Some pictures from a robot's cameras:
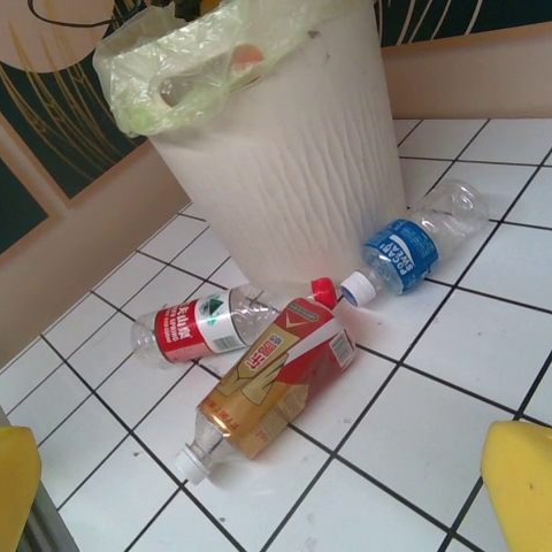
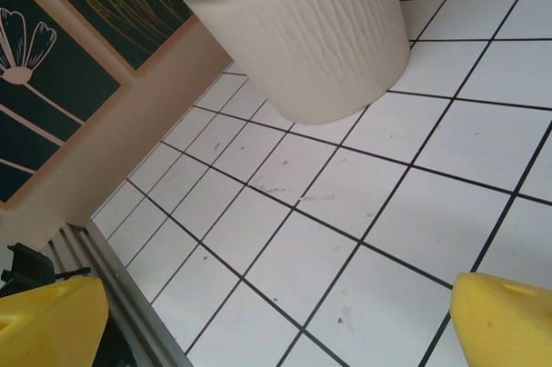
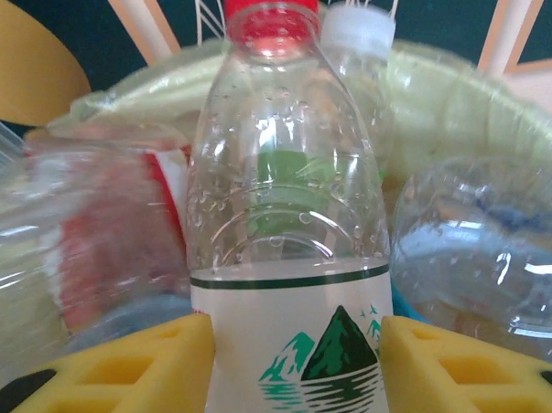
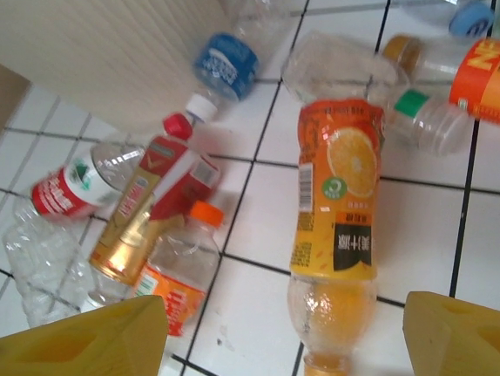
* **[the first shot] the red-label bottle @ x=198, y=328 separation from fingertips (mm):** 376
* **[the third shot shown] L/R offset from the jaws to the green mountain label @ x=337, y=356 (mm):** right: 10
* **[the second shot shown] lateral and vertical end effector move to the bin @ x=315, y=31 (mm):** right: 46; up: 26
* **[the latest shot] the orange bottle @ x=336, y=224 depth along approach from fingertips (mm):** 124
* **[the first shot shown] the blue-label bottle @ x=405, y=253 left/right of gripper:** right
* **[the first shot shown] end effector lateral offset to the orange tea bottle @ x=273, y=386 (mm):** right: 17
